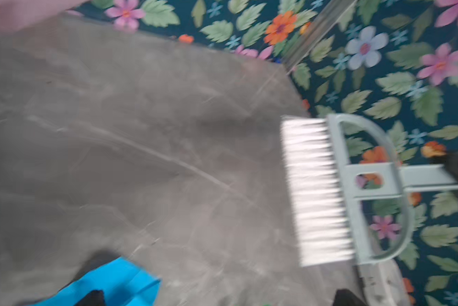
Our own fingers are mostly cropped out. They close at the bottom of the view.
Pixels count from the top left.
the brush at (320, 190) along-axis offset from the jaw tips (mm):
83
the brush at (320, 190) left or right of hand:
right
